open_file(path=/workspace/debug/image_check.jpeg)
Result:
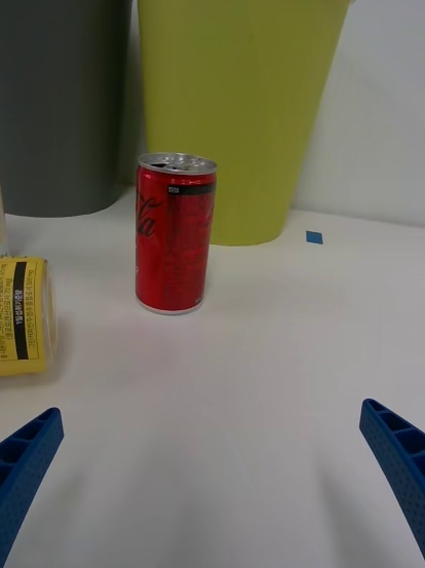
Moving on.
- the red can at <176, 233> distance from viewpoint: 263 millimetres
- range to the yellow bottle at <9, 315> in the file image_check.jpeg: 190 millimetres
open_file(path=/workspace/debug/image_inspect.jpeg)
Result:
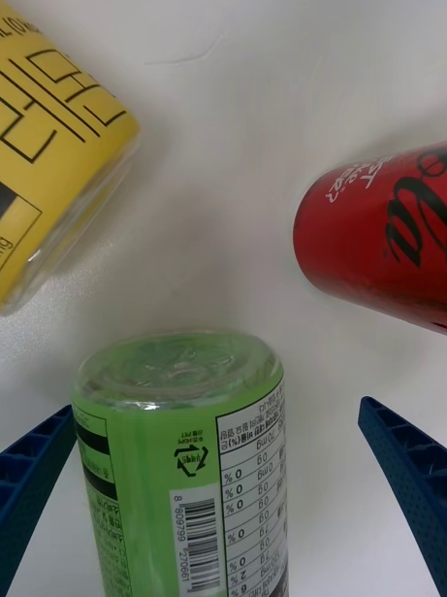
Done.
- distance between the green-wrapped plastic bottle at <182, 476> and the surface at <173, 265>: 77 millimetres
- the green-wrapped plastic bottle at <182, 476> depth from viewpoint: 90 millimetres
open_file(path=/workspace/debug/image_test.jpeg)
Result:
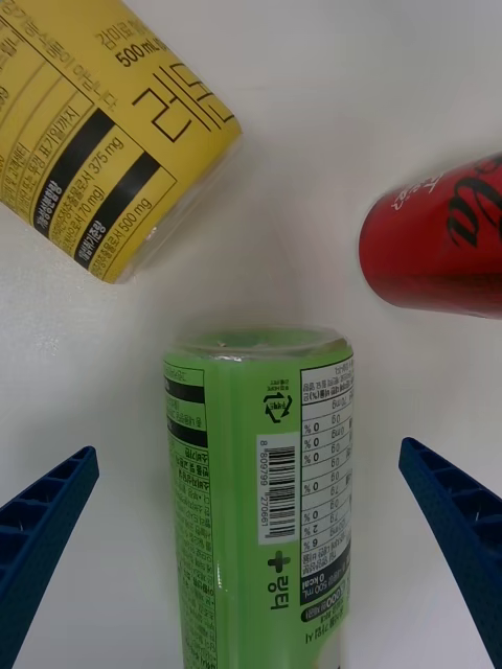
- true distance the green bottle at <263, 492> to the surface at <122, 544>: 95 millimetres
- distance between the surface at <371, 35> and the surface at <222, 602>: 216 millimetres
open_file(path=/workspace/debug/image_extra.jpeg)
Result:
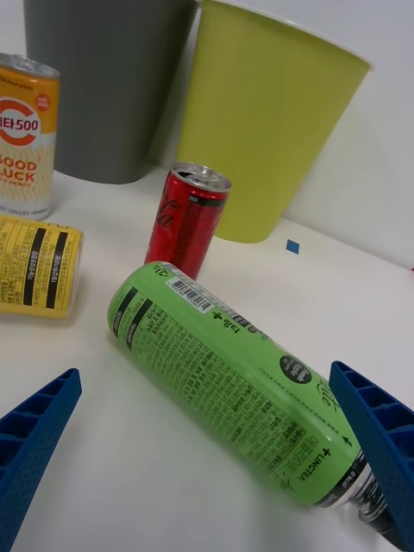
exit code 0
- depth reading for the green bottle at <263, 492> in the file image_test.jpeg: 115 millimetres
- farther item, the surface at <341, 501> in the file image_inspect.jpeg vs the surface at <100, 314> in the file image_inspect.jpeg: the surface at <341, 501> in the file image_inspect.jpeg
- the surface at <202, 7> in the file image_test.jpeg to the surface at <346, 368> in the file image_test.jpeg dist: 143 millimetres
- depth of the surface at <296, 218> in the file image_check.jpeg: 526 millimetres
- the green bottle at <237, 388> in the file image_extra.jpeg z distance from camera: 180 millimetres
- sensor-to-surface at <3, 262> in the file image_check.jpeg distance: 205 millimetres
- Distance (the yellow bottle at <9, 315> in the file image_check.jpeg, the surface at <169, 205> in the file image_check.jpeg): 113 millimetres
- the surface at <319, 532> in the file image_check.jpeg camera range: 163 millimetres
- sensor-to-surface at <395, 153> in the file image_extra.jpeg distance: 494 millimetres
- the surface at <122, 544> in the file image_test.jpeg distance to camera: 174 millimetres
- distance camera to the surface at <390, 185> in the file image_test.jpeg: 177 millimetres
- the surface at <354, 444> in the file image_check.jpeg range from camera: 206 millimetres
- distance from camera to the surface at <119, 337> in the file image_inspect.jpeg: 144 millimetres
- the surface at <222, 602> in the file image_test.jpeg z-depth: 123 millimetres
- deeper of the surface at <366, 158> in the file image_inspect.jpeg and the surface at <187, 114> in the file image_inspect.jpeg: the surface at <366, 158> in the file image_inspect.jpeg
